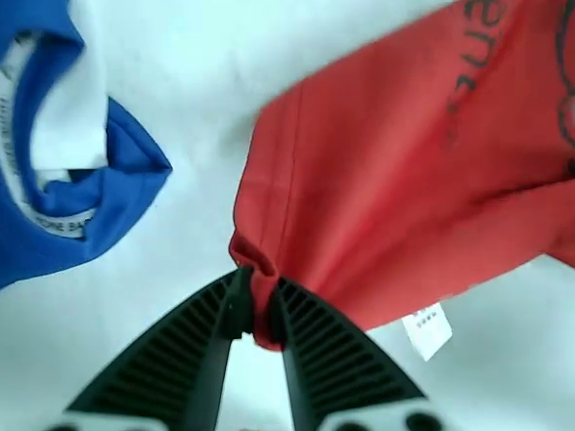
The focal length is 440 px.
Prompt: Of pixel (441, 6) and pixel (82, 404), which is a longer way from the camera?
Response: pixel (441, 6)

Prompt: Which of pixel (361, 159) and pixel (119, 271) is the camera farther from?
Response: pixel (119, 271)

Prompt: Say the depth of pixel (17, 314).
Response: 22.6 cm

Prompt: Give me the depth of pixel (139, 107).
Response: 18.7 cm

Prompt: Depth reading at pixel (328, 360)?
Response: 9.4 cm

